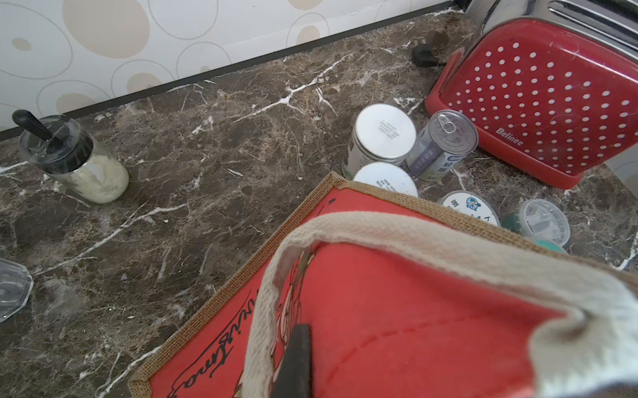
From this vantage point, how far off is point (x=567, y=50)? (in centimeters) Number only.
34
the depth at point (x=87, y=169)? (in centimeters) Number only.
32
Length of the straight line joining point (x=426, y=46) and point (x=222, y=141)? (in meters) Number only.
0.44
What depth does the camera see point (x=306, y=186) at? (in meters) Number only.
0.43
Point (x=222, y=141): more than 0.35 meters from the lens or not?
yes
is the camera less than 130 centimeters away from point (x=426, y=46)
yes
